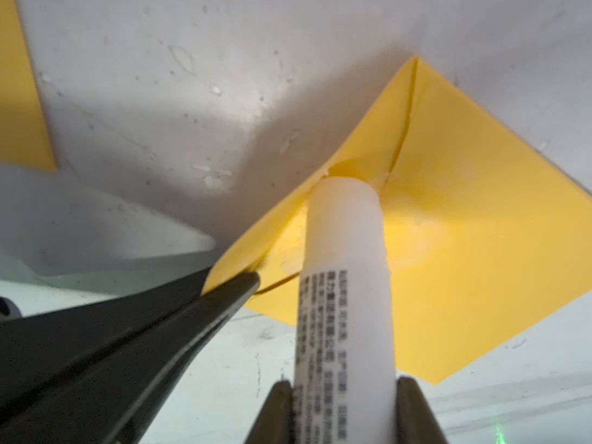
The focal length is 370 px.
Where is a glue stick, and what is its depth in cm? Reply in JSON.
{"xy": [346, 279], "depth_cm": 9.0}
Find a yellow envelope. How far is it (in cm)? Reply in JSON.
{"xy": [503, 235], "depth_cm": 12.5}
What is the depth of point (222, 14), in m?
0.08
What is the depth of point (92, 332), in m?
0.09
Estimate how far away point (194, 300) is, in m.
0.11
